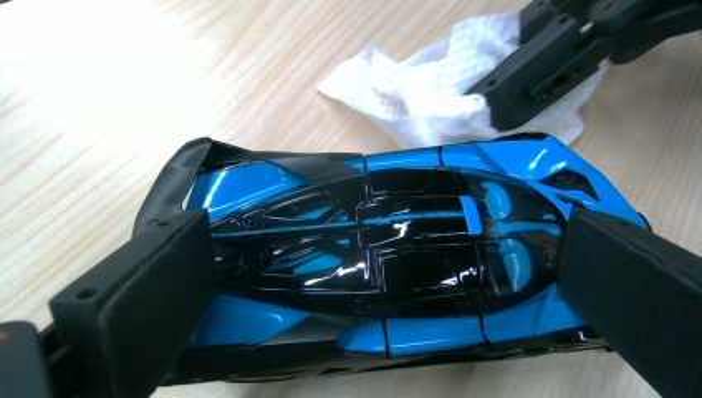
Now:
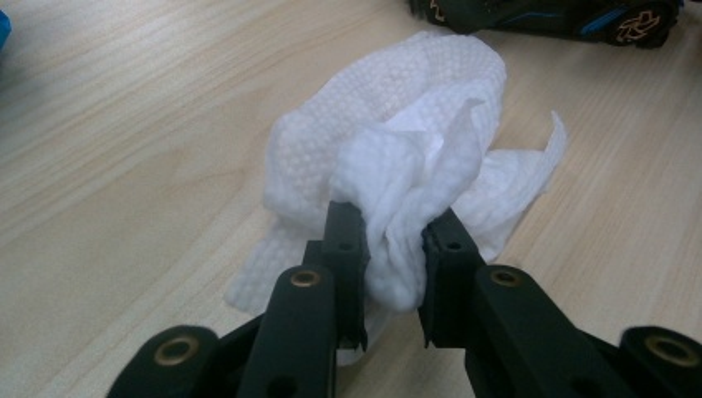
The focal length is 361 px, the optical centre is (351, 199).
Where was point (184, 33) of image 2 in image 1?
out of view
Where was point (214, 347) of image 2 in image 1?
on the gripper
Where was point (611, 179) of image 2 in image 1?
out of view
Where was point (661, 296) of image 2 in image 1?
out of view
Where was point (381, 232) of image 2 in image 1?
out of view
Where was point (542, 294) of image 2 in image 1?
on the gripper
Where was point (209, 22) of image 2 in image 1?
out of view
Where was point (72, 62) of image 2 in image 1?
out of view
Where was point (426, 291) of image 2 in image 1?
on the gripper
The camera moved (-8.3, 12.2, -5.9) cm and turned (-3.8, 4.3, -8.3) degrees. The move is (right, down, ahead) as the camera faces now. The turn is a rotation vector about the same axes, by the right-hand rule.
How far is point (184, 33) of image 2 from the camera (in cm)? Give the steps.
Match in image 1: out of view, so can't triangulate
Estimated depth: about 14.5 cm
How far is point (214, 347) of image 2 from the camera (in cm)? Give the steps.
Match in image 1: it moves with the camera, so can't triangulate
Estimated depth: about 5.5 cm
